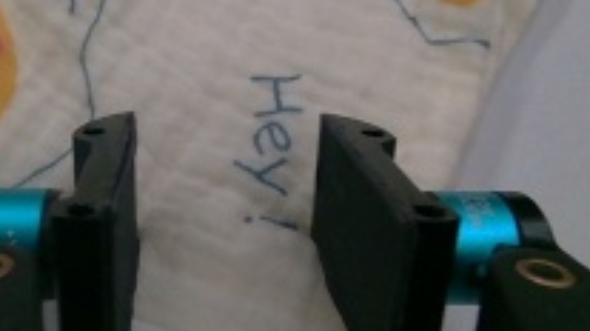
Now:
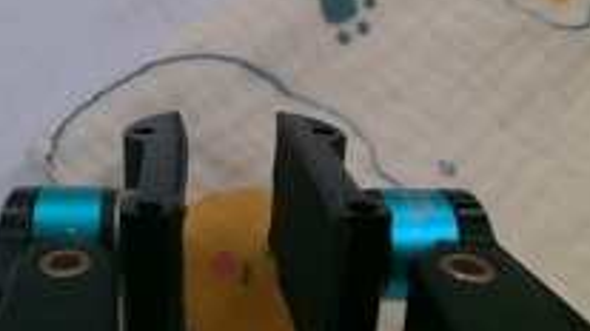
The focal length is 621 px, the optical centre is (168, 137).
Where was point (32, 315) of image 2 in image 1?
on the gripper
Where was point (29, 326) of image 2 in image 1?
on the gripper
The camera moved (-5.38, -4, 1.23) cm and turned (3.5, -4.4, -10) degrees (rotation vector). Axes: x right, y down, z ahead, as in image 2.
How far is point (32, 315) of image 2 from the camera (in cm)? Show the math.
Match in image 1: it moves with the camera, so can't triangulate
Estimated depth ≈ 6.1 cm
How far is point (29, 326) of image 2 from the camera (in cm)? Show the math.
Match in image 1: it moves with the camera, so can't triangulate
Estimated depth ≈ 5.9 cm
